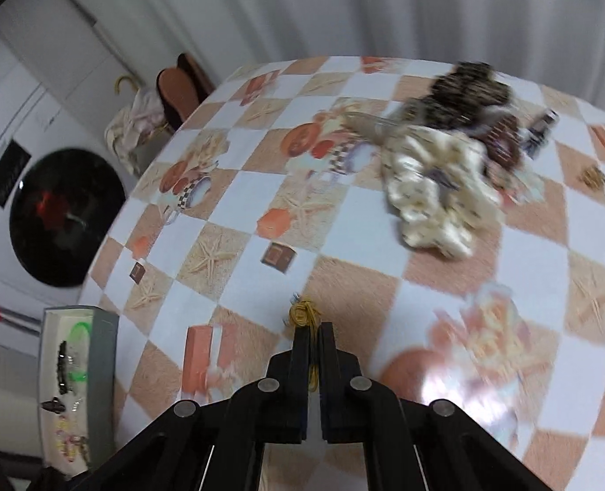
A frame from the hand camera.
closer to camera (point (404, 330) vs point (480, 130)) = point (404, 330)
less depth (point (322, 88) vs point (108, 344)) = point (108, 344)
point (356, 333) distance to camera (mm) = 167
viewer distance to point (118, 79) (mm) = 583
